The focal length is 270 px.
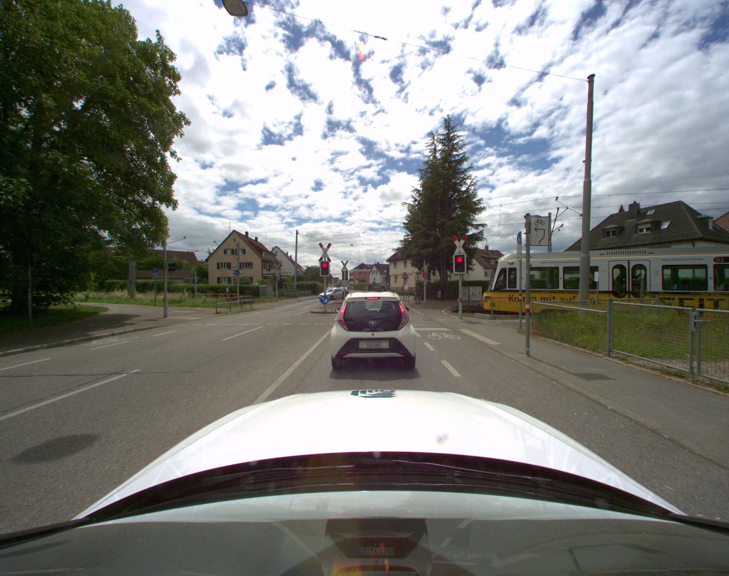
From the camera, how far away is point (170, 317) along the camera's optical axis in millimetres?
14551

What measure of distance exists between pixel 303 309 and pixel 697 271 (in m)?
21.6

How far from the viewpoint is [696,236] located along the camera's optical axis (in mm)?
25773

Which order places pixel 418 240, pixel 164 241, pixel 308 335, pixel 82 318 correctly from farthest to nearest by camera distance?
pixel 418 240, pixel 164 241, pixel 82 318, pixel 308 335

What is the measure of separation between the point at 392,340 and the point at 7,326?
47.0 ft

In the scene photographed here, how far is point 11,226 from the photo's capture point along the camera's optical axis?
28.4 ft

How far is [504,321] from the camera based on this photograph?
12217 millimetres

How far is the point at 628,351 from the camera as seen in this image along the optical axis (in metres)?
5.70

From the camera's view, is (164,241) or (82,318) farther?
(164,241)

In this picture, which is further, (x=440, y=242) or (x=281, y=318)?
(x=440, y=242)

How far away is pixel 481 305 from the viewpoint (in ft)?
53.4

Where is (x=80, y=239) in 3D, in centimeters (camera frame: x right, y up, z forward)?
(-1010, 162, 952)

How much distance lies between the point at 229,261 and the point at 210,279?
17.2ft

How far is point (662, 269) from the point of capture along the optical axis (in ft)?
48.2

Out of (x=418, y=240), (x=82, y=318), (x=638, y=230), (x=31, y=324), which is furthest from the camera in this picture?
(x=638, y=230)

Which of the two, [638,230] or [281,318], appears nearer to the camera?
[281,318]

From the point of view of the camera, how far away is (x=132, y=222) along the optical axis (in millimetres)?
16506

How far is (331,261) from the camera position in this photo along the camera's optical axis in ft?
57.7

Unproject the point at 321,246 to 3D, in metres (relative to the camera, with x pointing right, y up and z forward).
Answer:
(-3.04, 2.50, 17.39)

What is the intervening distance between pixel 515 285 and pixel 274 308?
17.1 meters

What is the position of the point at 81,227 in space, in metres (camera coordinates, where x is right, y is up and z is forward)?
(-10.63, 2.15, 10.07)

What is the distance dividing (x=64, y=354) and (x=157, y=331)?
373cm

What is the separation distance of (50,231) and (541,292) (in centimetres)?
2098
